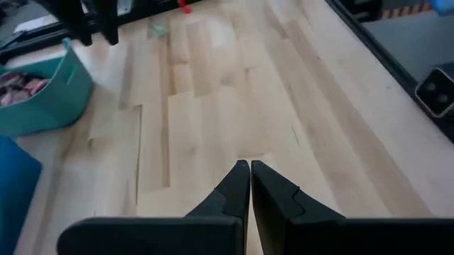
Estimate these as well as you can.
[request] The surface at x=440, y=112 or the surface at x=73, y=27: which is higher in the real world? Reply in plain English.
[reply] The one that's higher is the surface at x=73, y=27.
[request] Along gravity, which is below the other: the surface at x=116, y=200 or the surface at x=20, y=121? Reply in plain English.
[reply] The one that's lower is the surface at x=116, y=200.
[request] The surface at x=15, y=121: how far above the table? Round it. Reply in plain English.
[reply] Measured up from the table, the surface at x=15, y=121 is at 5 centimeters.
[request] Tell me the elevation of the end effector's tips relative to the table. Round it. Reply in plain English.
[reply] The tool tip's height over the table is 15 centimeters.
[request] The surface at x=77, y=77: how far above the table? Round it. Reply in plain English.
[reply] Measured up from the table, the surface at x=77, y=77 is at 4 centimeters.
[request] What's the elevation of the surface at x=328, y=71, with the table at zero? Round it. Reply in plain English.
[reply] Measured up from the table, the surface at x=328, y=71 is at 0 centimeters.
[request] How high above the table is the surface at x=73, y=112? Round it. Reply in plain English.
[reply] Measured up from the table, the surface at x=73, y=112 is at 2 centimeters.
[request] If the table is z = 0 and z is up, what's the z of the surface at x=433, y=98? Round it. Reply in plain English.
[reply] The surface at x=433, y=98 is 3 centimeters above the table.
